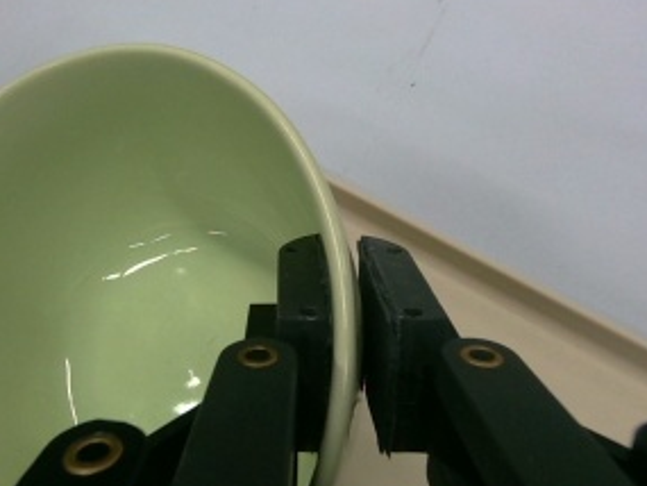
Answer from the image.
**Question:** Guess how far the point at (112,103) is from the lens.
**Answer:** about 9.6 cm

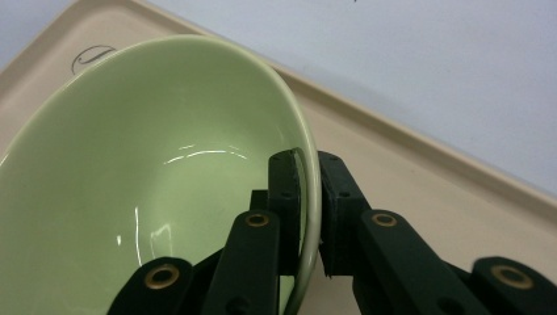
**Question:** Guess how far the point at (197,166) is from the lens.
**Answer:** about 13.4 cm

